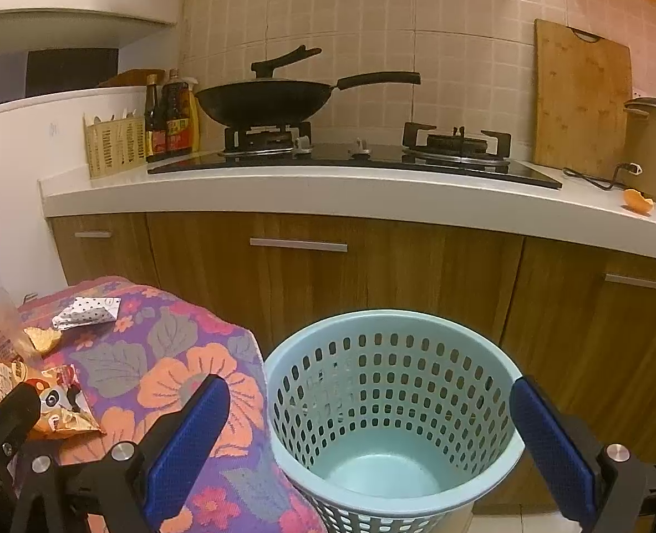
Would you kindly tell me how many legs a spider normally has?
Eight legs.

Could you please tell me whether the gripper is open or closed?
The gripper is open.

Is it the wok at pixel (269,101) or the light blue perforated basket at pixel (391,415) that's farther from the camera?
the wok

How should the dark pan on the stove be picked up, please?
By its long handle, keeping it level.

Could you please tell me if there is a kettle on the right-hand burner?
No, there is no kettle on that burner.

